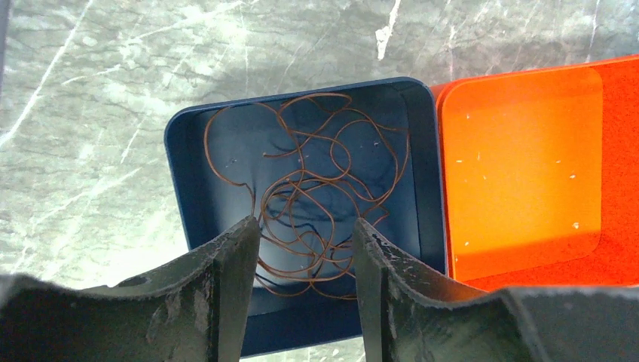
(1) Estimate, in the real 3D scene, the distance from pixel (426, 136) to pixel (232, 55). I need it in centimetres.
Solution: 16.4 cm.
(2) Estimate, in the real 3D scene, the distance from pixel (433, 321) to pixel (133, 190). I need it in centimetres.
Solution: 27.8 cm.
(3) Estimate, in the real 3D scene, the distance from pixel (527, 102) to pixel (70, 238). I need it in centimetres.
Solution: 41.1 cm.
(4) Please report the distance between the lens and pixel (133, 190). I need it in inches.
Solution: 10.5 in.
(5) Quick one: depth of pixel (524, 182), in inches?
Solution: 11.8 in.
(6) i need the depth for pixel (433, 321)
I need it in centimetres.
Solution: 4.8 cm.
